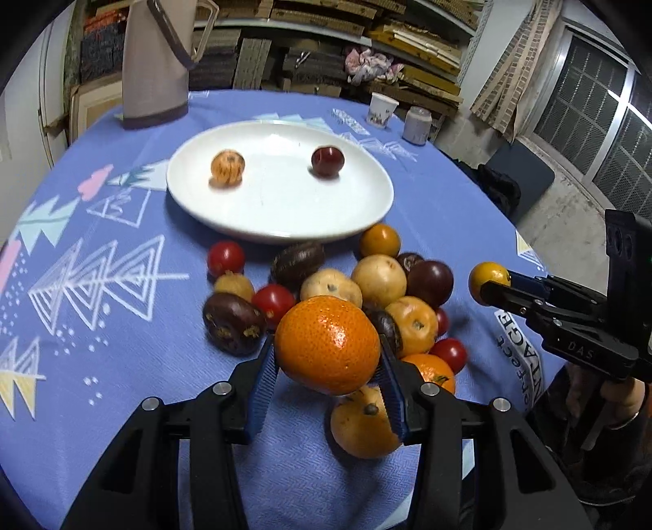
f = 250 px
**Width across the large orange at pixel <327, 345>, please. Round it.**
4 centimeters

